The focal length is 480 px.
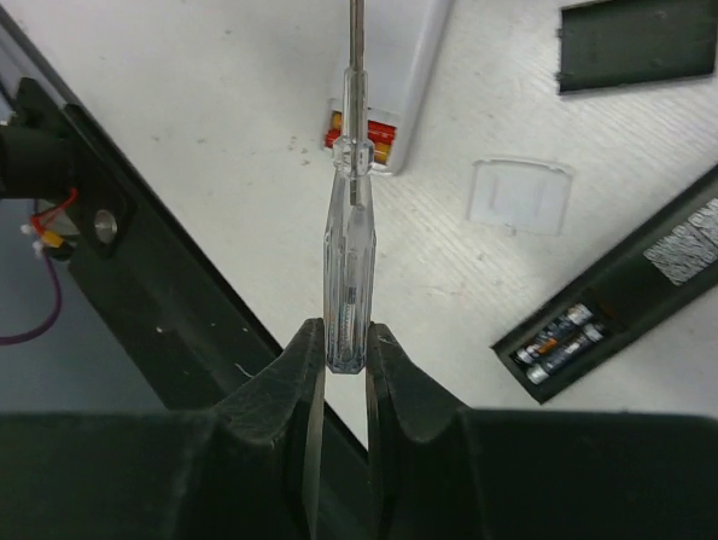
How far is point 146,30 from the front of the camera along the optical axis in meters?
0.373

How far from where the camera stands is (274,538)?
0.203 ft

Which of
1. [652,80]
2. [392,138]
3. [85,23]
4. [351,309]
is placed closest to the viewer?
[351,309]

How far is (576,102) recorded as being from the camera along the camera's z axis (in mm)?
228

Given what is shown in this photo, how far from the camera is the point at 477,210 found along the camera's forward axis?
0.258 metres

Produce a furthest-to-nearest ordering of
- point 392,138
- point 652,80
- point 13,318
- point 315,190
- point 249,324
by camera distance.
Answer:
point 13,318
point 249,324
point 315,190
point 392,138
point 652,80

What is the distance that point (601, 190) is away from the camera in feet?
0.747

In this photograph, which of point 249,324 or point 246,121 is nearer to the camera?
point 246,121

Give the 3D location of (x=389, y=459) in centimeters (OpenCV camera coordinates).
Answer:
(0.4, 2.6, 6.6)

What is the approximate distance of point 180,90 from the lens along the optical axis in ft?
1.191

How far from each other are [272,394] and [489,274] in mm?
194

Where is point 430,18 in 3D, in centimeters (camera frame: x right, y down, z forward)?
(3.8, -13.4, 25.4)

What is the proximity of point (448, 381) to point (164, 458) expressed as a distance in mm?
262

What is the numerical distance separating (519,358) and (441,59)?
0.165 metres

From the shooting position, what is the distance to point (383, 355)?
0.111 meters

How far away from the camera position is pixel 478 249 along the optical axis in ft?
0.857

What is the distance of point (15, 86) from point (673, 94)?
0.569 metres

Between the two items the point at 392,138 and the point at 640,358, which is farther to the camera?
the point at 392,138

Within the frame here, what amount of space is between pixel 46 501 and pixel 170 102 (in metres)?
0.392

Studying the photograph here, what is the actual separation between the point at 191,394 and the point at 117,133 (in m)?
0.233

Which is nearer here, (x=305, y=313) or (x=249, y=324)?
(x=305, y=313)

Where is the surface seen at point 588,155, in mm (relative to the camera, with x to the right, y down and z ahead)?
(110, -55, 229)

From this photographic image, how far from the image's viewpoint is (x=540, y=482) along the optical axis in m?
0.031
